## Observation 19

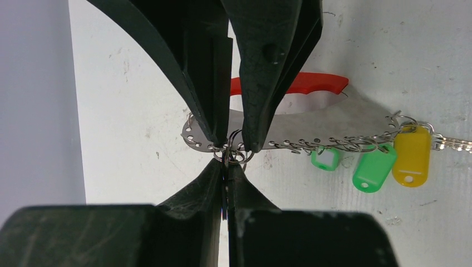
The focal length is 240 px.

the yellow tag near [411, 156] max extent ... 1.7 inches.
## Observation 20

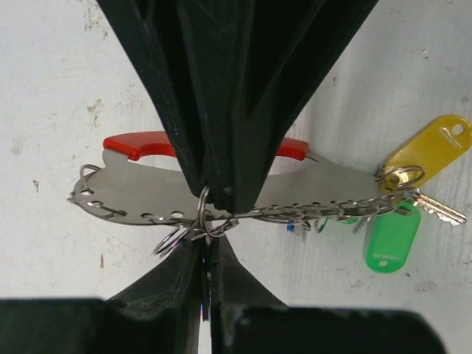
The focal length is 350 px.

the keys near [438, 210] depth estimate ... 7.5 inches.
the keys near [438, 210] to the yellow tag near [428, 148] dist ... 1.4 inches.
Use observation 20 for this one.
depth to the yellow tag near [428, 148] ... 7.3 inches.
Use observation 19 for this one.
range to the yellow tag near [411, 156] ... 7.0 inches.
